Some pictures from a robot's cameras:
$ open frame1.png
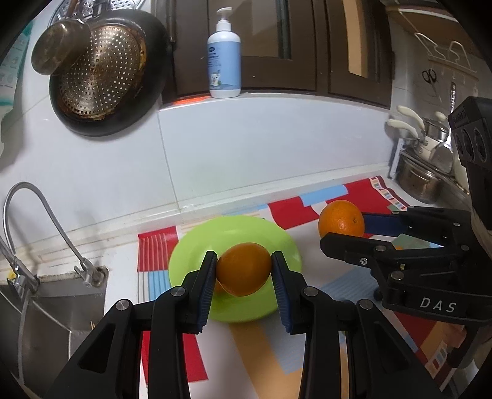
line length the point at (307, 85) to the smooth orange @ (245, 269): 45 cm
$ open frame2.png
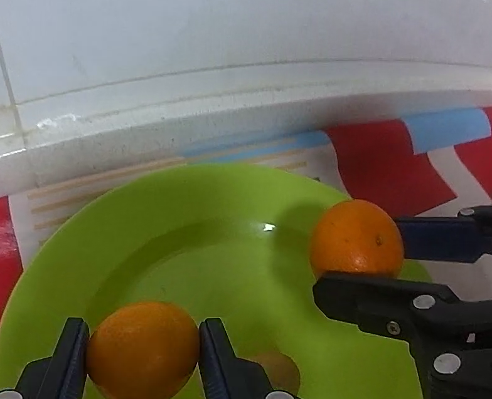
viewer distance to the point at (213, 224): 20 cm
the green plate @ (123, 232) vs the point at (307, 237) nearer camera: the green plate @ (123, 232)
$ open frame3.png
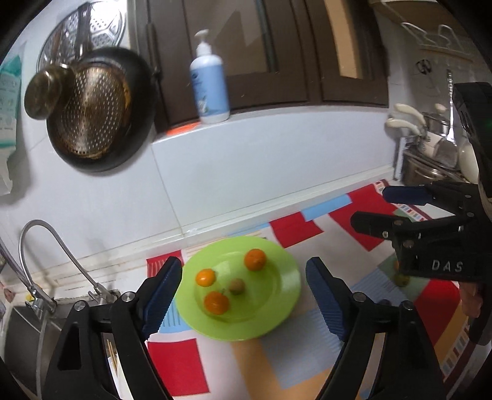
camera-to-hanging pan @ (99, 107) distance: 19 cm
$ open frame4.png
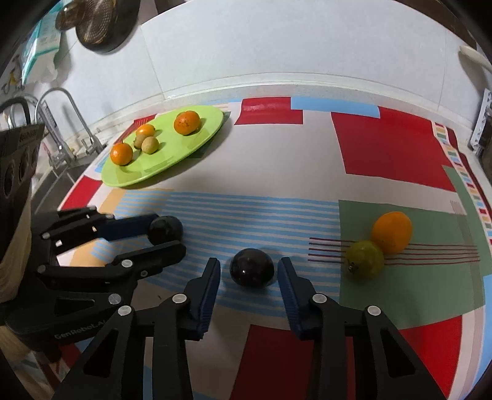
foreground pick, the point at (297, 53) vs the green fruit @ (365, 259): the green fruit @ (365, 259)
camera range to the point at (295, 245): 13 cm
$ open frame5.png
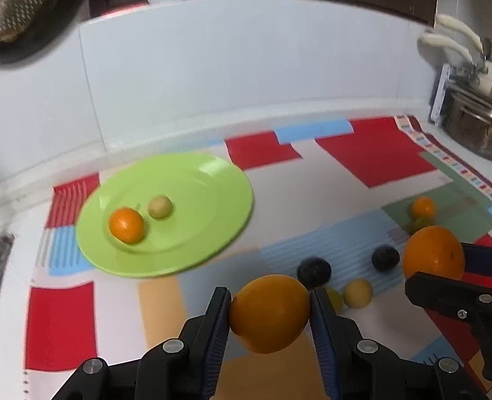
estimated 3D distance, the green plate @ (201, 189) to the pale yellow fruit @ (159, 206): 7 cm
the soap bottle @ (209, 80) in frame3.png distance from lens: 26 cm
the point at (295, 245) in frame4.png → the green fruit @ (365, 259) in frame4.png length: 5 cm
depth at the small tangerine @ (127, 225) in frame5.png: 26 cm
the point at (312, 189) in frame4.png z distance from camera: 17 cm
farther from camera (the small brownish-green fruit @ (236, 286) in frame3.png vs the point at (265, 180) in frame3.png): the point at (265, 180) in frame3.png
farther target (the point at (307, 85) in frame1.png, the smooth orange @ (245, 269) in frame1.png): the point at (307, 85) in frame1.png
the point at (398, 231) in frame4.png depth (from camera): 10 cm
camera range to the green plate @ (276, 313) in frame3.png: 24 cm
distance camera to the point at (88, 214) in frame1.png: 30 cm
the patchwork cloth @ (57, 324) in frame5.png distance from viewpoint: 20 cm
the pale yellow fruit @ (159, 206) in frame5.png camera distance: 30 cm
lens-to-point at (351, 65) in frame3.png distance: 36 cm
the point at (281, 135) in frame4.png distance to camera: 23 cm
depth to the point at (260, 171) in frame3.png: 38 cm
